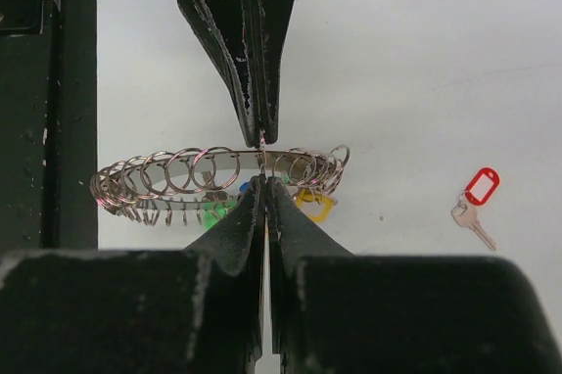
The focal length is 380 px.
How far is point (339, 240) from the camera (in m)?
0.340
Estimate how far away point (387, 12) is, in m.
0.452
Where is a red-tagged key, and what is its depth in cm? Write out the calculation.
Position in the image: (486, 180)
Edge pixels: (472, 179), (491, 193)
Span in the image = sqrt((491 - 472)**2 + (193 - 179)**2) = 24 px
Physical span ~ 2.4 cm
Depth = focal length * physical span / span in the image = 380 * 2.4 / 24 = 38.0 cm
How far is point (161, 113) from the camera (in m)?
0.359
